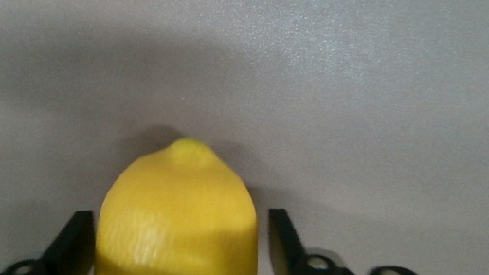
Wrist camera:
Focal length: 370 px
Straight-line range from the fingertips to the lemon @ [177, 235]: 4.5 cm.
